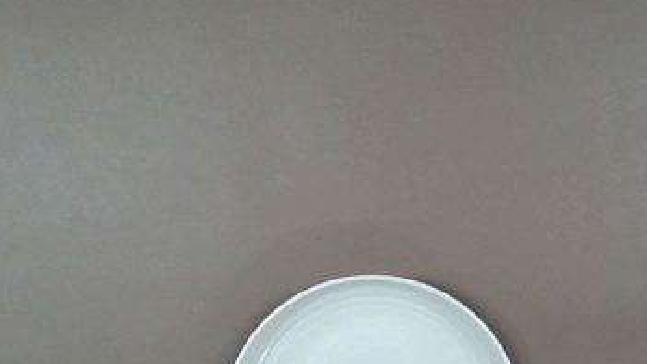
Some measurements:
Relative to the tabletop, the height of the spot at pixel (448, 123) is 0.0 centimeters.
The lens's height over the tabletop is 48.8 centimeters.
